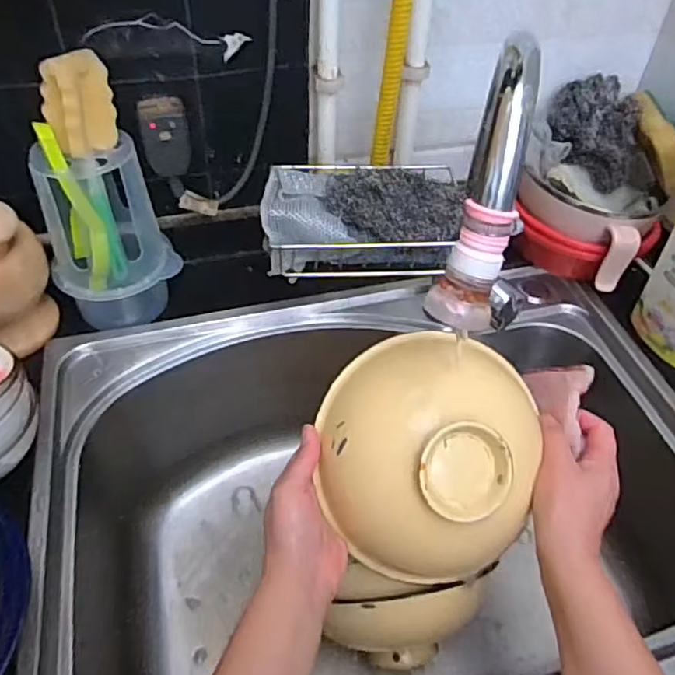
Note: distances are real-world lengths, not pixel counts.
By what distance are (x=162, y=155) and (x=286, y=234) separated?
17.0 centimetres

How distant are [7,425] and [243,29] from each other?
1.277ft

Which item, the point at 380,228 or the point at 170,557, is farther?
the point at 170,557

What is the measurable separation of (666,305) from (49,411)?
0.590m

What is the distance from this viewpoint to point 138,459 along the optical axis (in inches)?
25.50

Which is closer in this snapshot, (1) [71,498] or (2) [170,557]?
(1) [71,498]

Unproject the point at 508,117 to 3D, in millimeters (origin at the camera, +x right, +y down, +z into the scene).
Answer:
(96, -125, 329)

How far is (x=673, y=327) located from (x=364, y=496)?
1.190 ft

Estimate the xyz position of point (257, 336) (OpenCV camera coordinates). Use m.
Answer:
(-0.083, -0.008, 0.671)

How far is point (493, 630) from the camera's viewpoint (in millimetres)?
667

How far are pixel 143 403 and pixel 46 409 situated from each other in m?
0.103

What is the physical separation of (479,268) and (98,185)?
14.84 inches

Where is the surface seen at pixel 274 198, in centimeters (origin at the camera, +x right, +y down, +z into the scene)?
(-5.3, -12.4, 52.5)

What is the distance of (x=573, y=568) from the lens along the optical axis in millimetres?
441

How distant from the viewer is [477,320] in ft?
1.207

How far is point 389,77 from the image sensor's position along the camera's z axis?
553 mm

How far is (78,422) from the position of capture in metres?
0.575

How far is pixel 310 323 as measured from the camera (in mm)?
677

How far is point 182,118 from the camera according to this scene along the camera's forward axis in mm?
563

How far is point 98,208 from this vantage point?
567 millimetres
